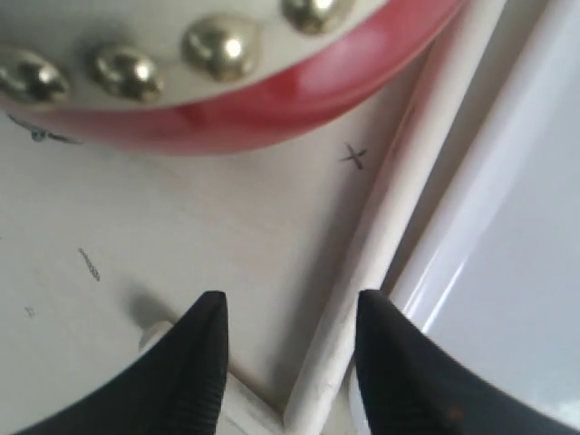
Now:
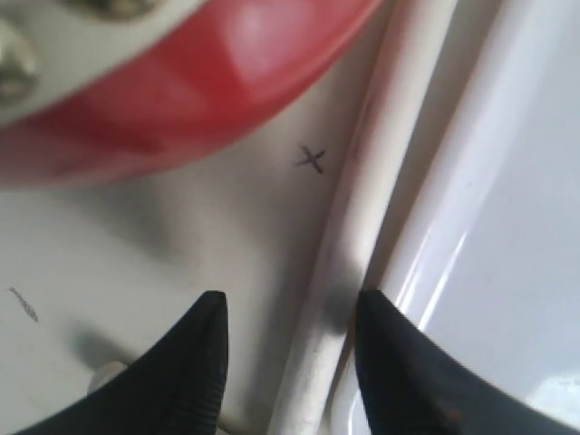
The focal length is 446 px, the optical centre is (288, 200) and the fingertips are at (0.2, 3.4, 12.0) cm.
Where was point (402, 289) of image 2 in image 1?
[419, 283]
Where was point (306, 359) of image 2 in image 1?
[334, 328]
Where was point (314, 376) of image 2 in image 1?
[339, 344]
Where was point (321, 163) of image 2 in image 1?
[362, 160]
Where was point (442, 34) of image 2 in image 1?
[478, 58]
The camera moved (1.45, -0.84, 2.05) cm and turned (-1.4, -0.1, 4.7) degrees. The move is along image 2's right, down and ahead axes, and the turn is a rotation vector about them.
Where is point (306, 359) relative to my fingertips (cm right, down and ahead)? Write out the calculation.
In image 1: (334, 328)
Lens distortion: small
With the camera's turn undone = (334, 328) rotated by (1.4, 0.1, -4.7) degrees = (344, 312)
Parallax in y = 312 − 359 = -47 px
Pixels from centre = 312 − 200 = 112 px
Depth = (focal length × move down − pixels from centre × move ahead) / parallax = (446 × (-0.84) − 112 × 2.05) / (-47) = (-374.64 − 229.6) / (-47) = -604.24 / (-47) = 12.9 cm
Right of the camera = (x − centre x) × depth / focal length = (306 − 288) × 12.9 / 446 = 0.5 cm
Down from the camera = (y − centre y) × depth / focal length = (359 − 200) × 12.9 / 446 = 4.6 cm
From the fingertips = (right, down, depth) − fingertips = (0.5, 4.6, 12.9) − (0.2, 3.4, 12.0) = (0.3, 1.2, 0.9) cm
Between the fingers? maybe
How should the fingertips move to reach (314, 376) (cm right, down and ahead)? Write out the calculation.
In image 1: (339, 344)
Lens distortion: small
With the camera's turn undone = (339, 344) rotated by (1.4, 0.1, -4.7) degrees = (351, 327)
Parallax in y = 327 − 376 = -49 px
Pixels from centre = 327 − 200 = 127 px
Depth = (focal length × move down − pixels from centre × move ahead) / parallax = (446 × (-0.84) − 127 × 2.05) / (-49) = (-374.64 − 260.35) / (-49) = -634.99 / (-49) = 13.0 cm
Right of the camera = (x − centre x) × depth / focal length = (314 − 288) × 13.0 / 446 = 0.8 cm
Down from the camera = (y − centre y) × depth / focal length = (376 − 200) × 13.0 / 446 = 5.1 cm
From the fingertips = (right, down, depth) − fingertips = (0.8, 5.1, 13.0) − (0.2, 3.4, 12.0) = (0.6, 1.7, 1.0) cm
Between the fingers? no
